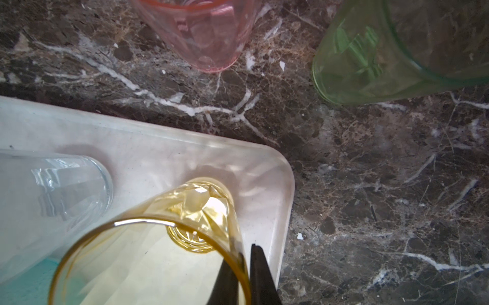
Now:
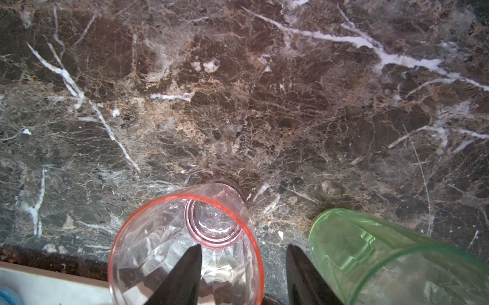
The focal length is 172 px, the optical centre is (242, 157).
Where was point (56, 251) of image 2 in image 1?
[6, 80]
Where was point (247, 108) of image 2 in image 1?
out of view
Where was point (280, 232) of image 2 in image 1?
[281, 63]
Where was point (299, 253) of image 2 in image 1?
on the gripper
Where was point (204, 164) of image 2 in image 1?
out of view
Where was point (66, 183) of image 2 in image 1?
out of view
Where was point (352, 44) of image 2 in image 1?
out of view
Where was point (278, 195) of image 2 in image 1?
[280, 19]
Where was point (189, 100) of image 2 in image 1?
out of view
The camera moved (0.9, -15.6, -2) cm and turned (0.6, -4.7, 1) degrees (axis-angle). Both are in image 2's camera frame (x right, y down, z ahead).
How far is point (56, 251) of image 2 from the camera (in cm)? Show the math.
Same point in image 1: (6, 80)
Lens distortion: small, but non-square pixels can throw off triangulation
Depth by eye: about 18.9 cm
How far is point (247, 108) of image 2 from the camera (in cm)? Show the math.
Same point in image 1: out of view, so can't triangulate
Depth by eye: about 17.4 cm
